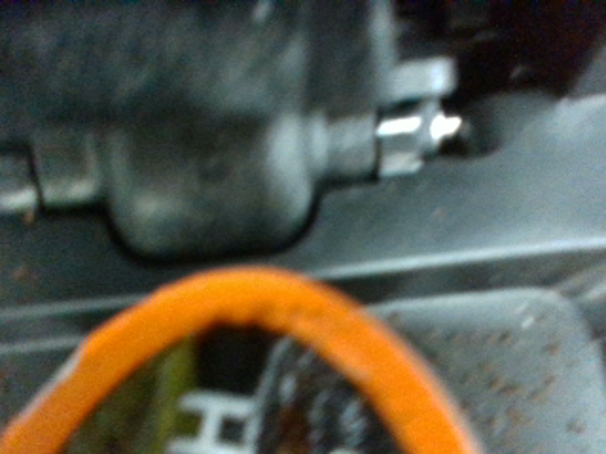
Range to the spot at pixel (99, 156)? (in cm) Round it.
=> 6 cm
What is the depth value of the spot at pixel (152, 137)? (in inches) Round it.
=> 2 in
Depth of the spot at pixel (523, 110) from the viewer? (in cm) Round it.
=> 7 cm
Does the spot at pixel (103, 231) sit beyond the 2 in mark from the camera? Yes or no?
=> yes
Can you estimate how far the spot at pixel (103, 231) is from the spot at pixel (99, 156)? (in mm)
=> 8 mm
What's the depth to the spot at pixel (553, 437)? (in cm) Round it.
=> 7 cm
